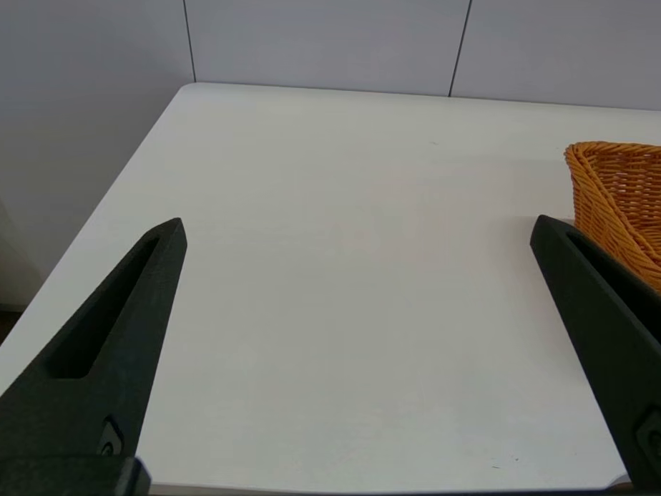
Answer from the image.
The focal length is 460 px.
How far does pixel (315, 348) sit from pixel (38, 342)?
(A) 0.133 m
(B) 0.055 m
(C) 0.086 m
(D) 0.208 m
(D) 0.208 m
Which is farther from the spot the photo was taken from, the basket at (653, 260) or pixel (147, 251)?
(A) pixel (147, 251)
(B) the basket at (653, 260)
(B) the basket at (653, 260)
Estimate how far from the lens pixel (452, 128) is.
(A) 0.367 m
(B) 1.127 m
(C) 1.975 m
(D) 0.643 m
(D) 0.643 m
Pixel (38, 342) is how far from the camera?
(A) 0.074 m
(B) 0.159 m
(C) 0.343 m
(C) 0.343 m
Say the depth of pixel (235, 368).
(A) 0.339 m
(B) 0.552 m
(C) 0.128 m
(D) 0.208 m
(A) 0.339 m
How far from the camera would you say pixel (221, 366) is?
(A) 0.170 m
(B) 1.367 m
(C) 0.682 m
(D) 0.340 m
(D) 0.340 m
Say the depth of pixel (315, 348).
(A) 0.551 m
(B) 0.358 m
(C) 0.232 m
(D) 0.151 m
(B) 0.358 m
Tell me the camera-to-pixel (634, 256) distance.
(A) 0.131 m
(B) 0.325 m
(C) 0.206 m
(B) 0.325 m
